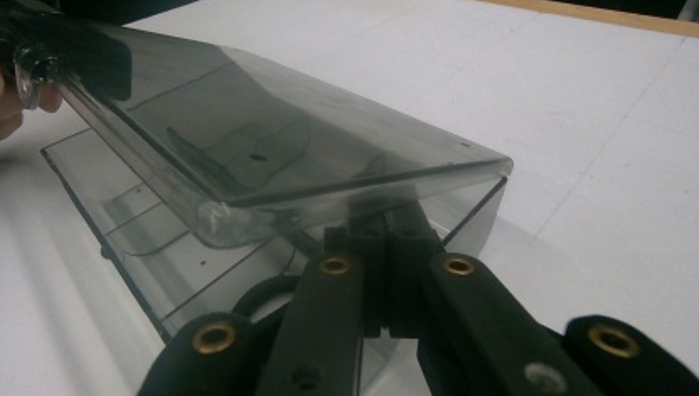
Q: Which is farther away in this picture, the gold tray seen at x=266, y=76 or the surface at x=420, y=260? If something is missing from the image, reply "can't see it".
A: can't see it
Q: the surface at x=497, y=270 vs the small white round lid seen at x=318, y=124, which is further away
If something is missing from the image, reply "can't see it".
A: can't see it
Q: How far back from the lens is the tray seen at x=150, y=240? If something is missing from the image, reply "can't see it".
A: ~186 mm
